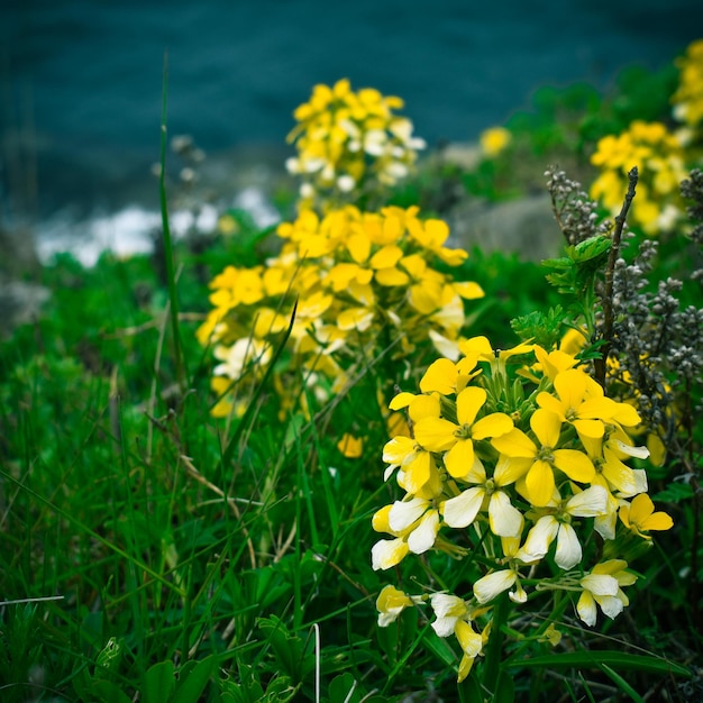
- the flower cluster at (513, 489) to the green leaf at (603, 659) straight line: 2.1 inches.
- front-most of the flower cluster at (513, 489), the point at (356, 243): The flower cluster at (513, 489).
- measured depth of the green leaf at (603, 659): 11.9 inches.
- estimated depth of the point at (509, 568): 11.5 inches.
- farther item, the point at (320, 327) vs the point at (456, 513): The point at (320, 327).
